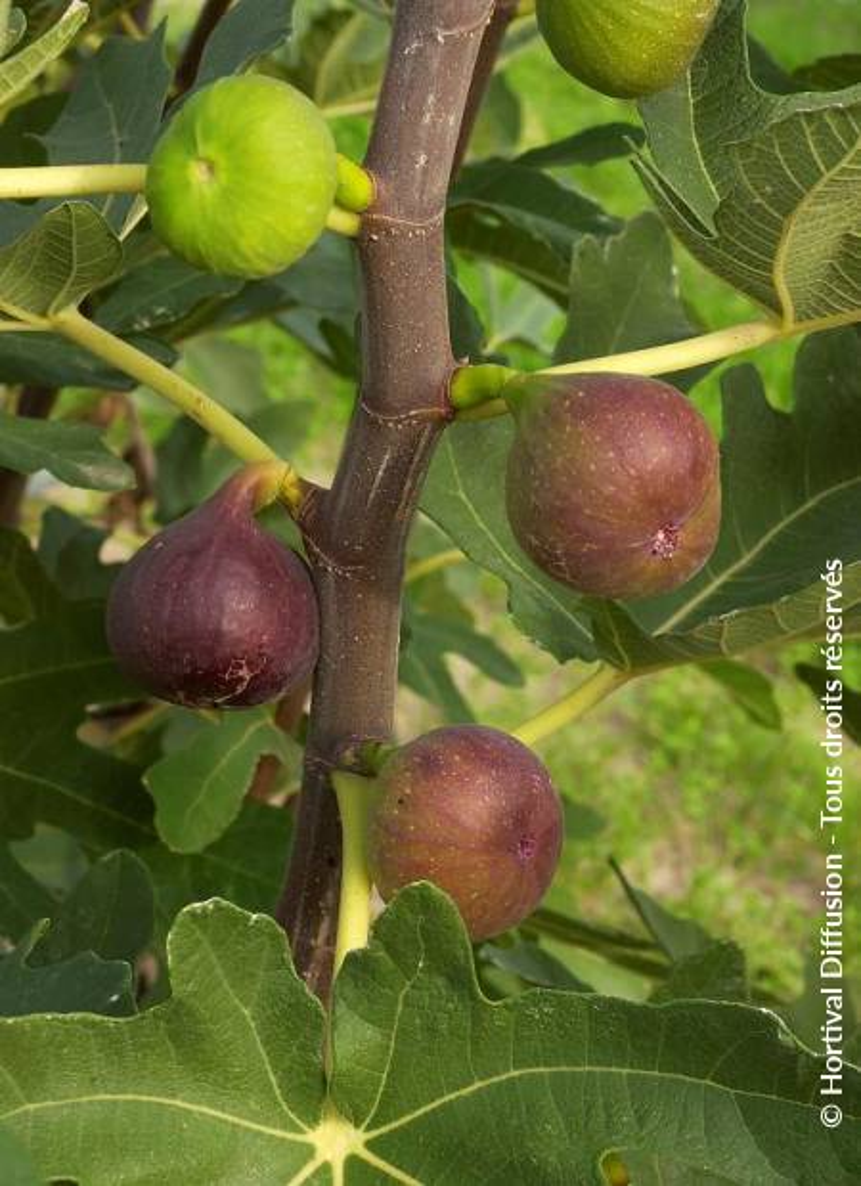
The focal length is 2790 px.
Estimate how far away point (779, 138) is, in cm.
58.3
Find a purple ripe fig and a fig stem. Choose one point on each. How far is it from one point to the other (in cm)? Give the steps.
Purple ripe fig: pixel (215, 609), depth ~ 61.1 cm
Fig stem: pixel (178, 396), depth ~ 64.9 cm
Difference in the image plane ~ 5.0 cm
Depth difference = 64.9 - 61.1 = 3.8 cm
Straight-line distance = sqrt(difference in the image plane**2 + depth difference**2) = sqrt(5.0**2 + 3.8**2) = 6.3 cm
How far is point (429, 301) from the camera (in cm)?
58.9
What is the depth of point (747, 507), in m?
0.776
